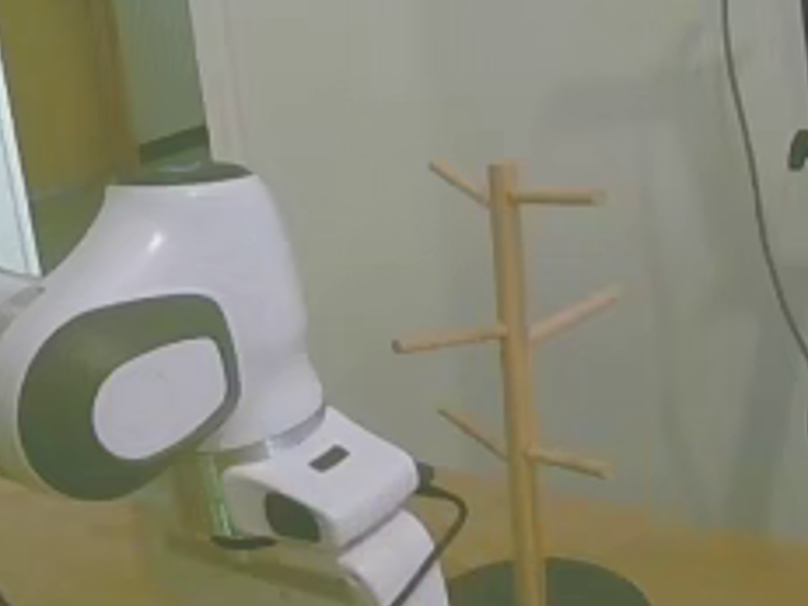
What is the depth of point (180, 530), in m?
0.737
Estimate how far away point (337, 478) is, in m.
0.643
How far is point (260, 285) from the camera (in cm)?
63.8
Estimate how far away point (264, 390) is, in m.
0.649
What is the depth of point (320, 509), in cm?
62.7
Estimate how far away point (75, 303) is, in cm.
58.7
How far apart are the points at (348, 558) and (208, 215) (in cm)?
17.1
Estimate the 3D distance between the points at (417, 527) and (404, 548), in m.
0.015
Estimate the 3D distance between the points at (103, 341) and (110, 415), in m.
0.031
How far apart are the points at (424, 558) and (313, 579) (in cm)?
6.0
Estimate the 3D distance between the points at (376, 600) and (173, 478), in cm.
11.7
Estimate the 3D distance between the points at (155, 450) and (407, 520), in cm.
13.7
